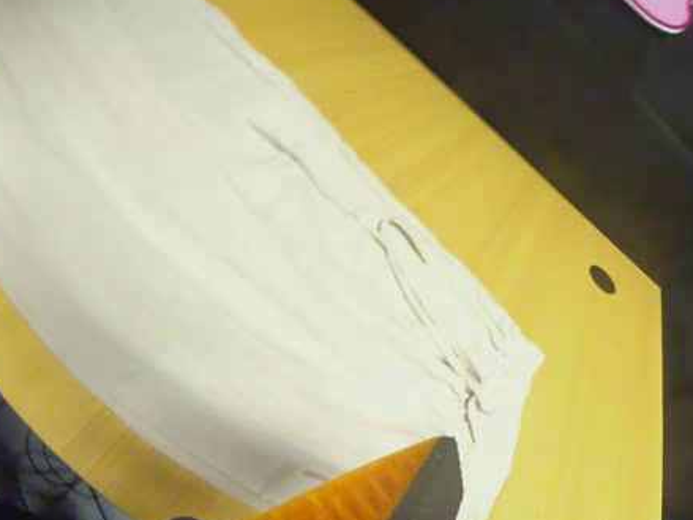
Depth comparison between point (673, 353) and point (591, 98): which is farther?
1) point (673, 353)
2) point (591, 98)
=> 1
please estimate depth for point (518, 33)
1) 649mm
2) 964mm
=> 1
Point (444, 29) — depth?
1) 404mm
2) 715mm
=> 2
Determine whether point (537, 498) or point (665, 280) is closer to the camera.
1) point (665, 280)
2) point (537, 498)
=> 2
